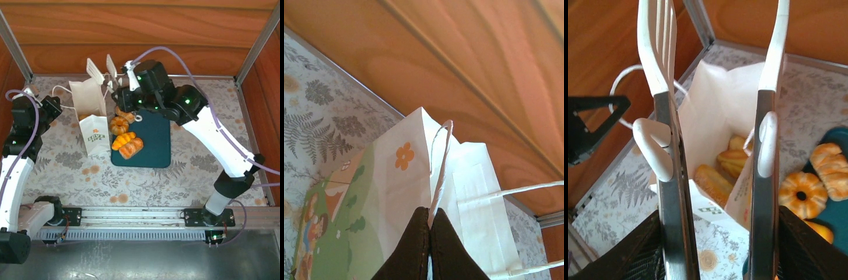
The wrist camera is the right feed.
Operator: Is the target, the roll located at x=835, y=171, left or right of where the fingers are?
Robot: right
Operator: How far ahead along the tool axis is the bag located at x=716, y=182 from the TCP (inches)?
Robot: 9.1
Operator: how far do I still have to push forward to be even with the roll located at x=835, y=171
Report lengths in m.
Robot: 0.277
